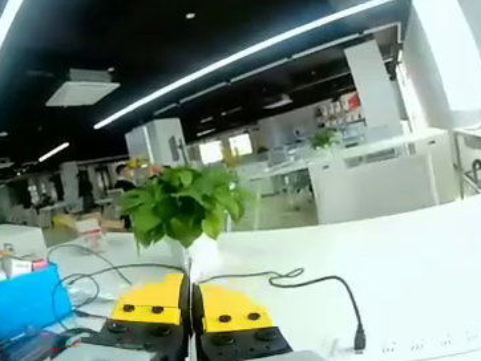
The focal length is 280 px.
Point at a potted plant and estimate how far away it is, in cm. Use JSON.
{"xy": [185, 202], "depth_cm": 70.7}
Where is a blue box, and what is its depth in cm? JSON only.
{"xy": [21, 297], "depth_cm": 45.1}
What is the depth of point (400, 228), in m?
0.591
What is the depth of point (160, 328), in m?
0.066
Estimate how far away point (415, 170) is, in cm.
73.4
